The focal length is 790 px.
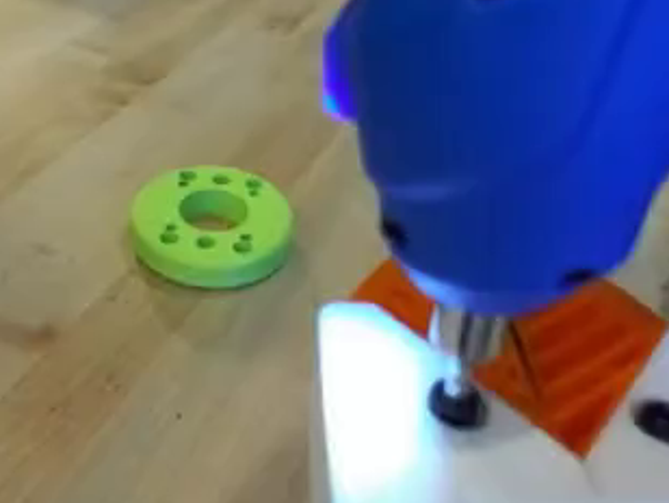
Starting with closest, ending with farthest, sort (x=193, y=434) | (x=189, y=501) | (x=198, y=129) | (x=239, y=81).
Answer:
(x=189, y=501) → (x=193, y=434) → (x=198, y=129) → (x=239, y=81)

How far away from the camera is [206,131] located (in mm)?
529

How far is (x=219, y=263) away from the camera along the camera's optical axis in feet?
1.313

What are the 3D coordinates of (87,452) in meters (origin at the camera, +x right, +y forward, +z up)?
(-0.103, 0.325, -0.083)

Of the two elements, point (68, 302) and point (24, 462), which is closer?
point (24, 462)

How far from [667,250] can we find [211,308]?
0.285 m

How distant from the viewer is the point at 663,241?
0.503 metres

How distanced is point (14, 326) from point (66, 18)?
1.155ft

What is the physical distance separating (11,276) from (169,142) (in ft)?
0.507

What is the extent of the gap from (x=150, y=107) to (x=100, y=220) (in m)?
0.130

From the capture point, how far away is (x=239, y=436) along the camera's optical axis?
1.125 feet

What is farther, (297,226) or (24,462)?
(297,226)

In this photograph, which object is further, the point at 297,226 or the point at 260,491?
the point at 297,226

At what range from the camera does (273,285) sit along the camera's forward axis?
16.55 inches

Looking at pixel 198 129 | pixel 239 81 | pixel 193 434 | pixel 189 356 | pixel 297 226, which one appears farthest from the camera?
pixel 239 81

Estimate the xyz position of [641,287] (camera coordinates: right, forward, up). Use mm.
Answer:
(176, 467, -20)

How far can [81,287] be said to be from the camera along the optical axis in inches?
15.63

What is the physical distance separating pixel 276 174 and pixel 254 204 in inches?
2.62

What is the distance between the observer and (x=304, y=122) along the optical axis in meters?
0.554

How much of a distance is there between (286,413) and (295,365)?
29 millimetres

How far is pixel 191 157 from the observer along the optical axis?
0.501 meters

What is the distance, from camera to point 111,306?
39.0 cm

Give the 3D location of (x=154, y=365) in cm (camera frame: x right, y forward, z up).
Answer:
(-8.4, 36.6, -5.3)
